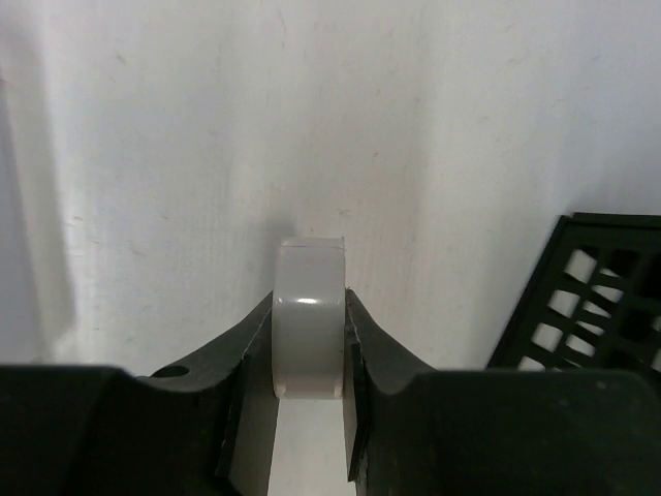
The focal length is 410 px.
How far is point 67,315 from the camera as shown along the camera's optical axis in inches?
6.63

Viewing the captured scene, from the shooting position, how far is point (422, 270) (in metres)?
0.22

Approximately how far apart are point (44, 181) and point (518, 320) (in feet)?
0.80

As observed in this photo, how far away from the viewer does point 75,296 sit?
0.17m

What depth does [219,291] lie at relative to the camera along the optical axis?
0.612 ft

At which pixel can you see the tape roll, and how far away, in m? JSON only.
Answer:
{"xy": [308, 331], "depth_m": 0.115}

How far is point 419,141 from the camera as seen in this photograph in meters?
0.21

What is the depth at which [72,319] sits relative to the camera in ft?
0.56

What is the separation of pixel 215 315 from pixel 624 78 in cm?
27.4

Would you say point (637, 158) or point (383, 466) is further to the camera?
point (637, 158)

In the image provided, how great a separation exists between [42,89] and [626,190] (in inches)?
12.48

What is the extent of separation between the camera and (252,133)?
0.18 metres

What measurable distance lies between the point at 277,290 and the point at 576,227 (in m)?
0.19

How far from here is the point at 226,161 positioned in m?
0.18

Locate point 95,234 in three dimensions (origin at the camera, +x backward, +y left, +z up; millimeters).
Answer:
(-168, 99, 8)

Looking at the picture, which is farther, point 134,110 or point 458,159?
point 458,159

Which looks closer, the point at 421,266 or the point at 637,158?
the point at 421,266

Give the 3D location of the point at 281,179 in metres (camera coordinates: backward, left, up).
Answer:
(-0.189, 0.023, 0.035)
